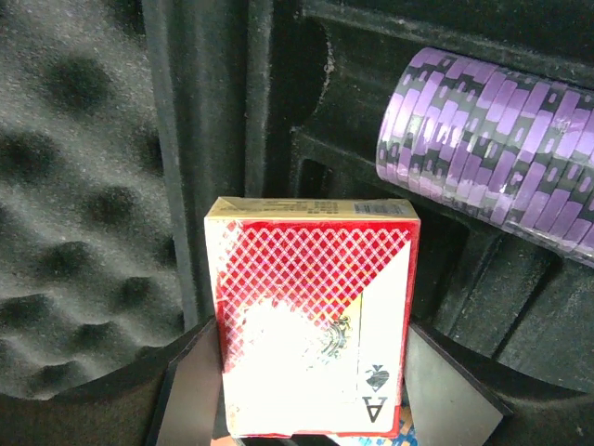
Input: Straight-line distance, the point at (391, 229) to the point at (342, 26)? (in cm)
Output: ~7.0 centimetres
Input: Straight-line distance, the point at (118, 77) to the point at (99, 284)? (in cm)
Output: ~9.4 centimetres
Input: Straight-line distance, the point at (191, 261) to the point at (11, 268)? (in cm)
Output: ~7.2 centimetres
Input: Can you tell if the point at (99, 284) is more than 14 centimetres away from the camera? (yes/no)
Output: Yes
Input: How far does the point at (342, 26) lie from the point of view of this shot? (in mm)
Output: ~132 millimetres
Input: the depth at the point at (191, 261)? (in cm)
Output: ~16.2 centimetres
